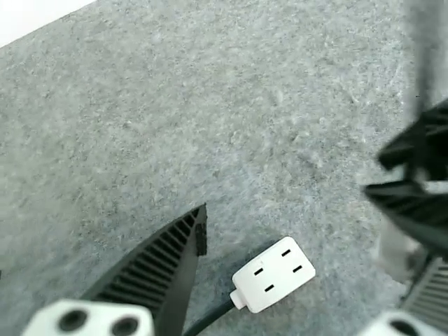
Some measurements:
In the real world, the longest dimension of the white socket is about 55 mm.
The depth of the white socket is 201 mm.
